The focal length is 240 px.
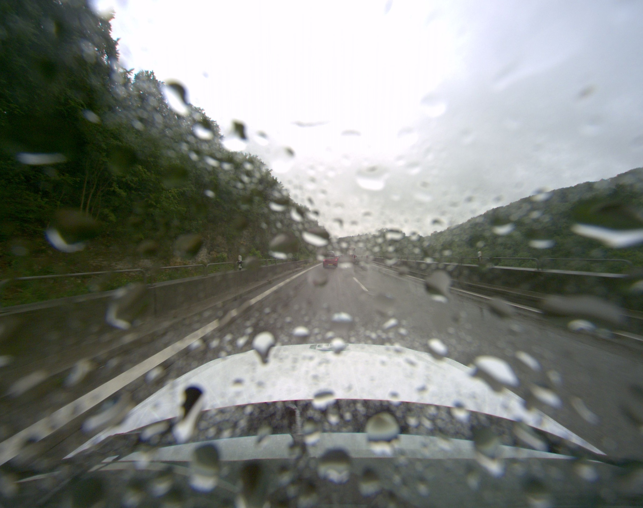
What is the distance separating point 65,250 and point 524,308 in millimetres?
25708

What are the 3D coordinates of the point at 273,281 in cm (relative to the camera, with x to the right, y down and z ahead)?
(-293, 162, 1353)

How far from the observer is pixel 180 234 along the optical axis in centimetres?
2223

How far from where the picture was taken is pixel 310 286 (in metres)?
11.6

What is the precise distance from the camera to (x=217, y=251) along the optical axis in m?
26.4

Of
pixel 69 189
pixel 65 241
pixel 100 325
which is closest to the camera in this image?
pixel 100 325

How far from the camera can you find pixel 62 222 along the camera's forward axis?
1531 cm

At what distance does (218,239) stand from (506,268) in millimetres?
25845

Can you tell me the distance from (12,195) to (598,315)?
25527 mm

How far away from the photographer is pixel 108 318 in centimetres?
427

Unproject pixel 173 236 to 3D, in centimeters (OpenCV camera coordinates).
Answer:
(-1376, -148, 2165)

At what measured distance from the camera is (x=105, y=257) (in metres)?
18.1

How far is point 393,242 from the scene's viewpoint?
6502 centimetres

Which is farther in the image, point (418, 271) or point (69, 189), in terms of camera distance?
point (69, 189)

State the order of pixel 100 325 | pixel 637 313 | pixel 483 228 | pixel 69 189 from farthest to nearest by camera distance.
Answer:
pixel 69 189
pixel 483 228
pixel 637 313
pixel 100 325

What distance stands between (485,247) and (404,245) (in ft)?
186

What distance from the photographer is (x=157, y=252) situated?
2079cm

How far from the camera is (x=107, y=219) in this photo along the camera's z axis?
1920 cm

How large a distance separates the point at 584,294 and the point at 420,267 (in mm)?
12279

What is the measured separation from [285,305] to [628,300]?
328 inches

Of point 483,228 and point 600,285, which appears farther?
point 483,228

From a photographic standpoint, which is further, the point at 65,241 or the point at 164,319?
the point at 65,241

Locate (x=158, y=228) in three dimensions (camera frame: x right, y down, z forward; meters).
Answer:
(-15.34, -2.21, 21.98)
